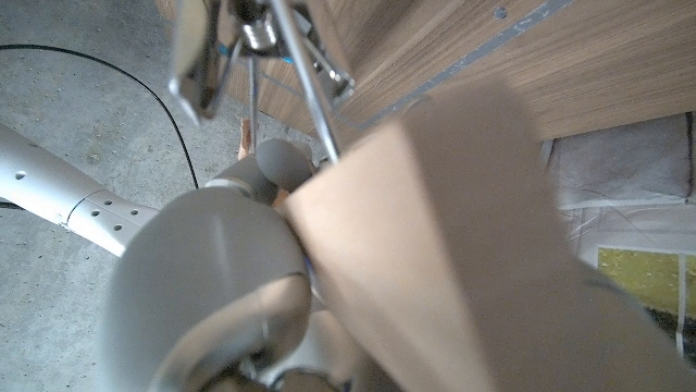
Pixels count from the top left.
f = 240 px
- the depth at the point at (601, 123) (mm)?
- 398 mm
- Does the gap between the lens and the point at (551, 126) exceed 1000 mm?
- Nope
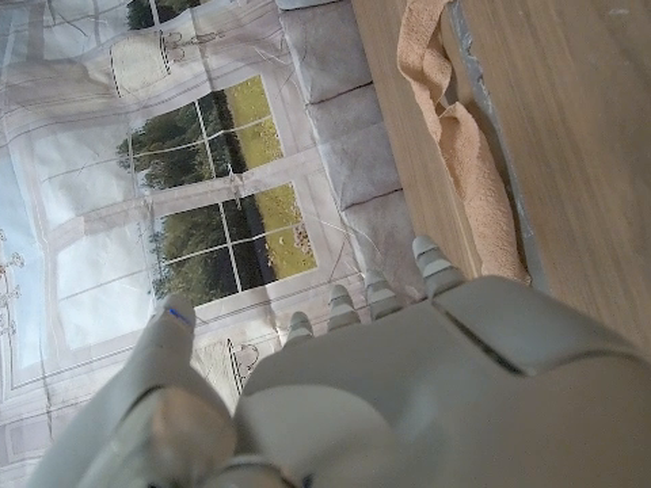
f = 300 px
- the depth at the point at (431, 21) (mm)?
- 274 mm
- Does the gap between the lens and the point at (251, 91) exceed 1400 mm?
- Nope
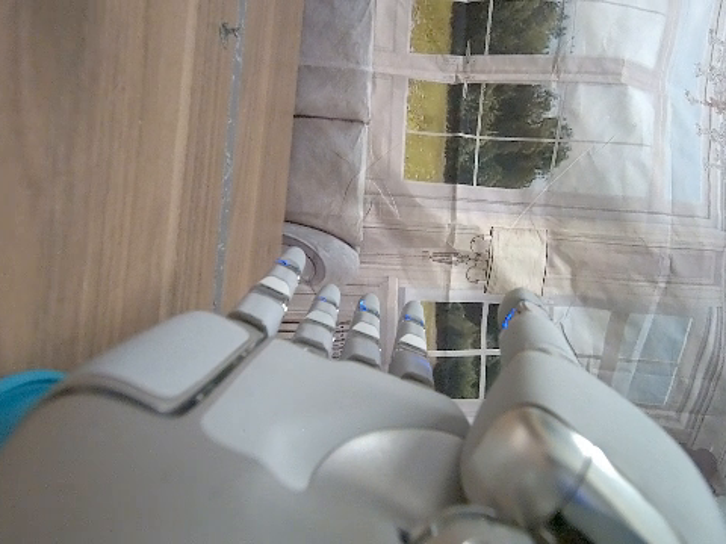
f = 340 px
- the depth at the point at (357, 263) (mm)?
- 578 mm
- Does the gap between the lens and the point at (681, 154) exceed 1200 mm?
- Nope
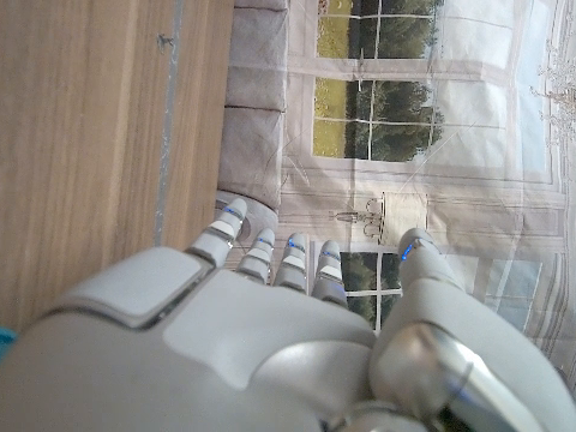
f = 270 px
- the depth at the point at (553, 199) (mm)?
- 567 mm
- Does the gap between the lens and the point at (361, 162) exceed 290 mm?
- Yep
